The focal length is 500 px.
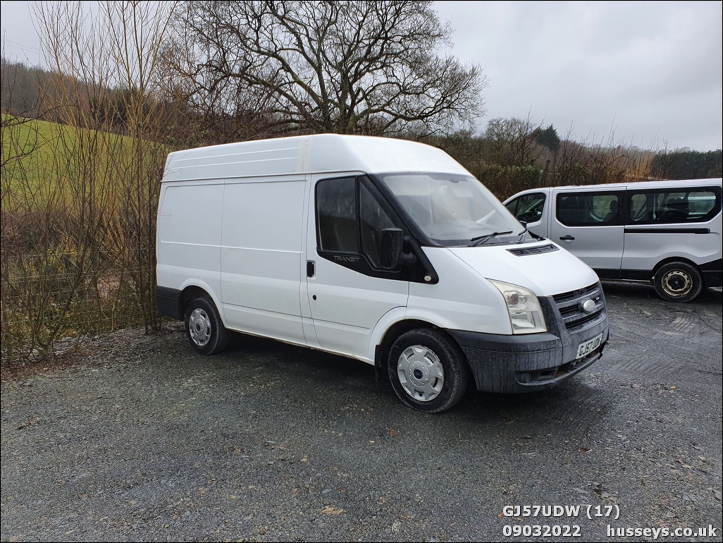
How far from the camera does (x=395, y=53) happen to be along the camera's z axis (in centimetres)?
1917

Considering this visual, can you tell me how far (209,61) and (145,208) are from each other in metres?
8.88

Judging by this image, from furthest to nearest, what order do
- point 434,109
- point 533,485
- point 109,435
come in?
point 434,109
point 109,435
point 533,485

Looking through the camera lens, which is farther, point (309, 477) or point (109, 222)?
point (109, 222)

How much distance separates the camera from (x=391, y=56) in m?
19.2

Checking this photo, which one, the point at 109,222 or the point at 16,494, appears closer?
the point at 16,494

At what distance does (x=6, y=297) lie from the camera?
203 inches

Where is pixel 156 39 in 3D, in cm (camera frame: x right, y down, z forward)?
(-247, -279, 598)

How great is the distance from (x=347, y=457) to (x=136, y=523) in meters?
1.34

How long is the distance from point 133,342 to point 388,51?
16.4 metres

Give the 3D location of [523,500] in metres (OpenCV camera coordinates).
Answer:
(0.96, 1.36, 2.94)

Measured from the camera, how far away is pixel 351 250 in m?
4.26

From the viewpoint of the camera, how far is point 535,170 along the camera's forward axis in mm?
14836

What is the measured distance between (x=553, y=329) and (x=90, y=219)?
16.7ft

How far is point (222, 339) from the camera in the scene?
18.1 feet

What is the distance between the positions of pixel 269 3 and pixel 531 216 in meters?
14.4

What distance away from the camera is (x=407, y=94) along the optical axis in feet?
60.5

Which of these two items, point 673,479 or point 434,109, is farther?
point 434,109

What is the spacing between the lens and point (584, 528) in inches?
106

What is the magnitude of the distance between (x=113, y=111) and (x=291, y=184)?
2747 mm

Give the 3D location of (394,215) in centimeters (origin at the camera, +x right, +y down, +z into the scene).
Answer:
(26, -46, 403)

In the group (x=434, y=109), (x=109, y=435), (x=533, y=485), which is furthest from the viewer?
(x=434, y=109)

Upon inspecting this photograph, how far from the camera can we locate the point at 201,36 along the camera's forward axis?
16250 millimetres
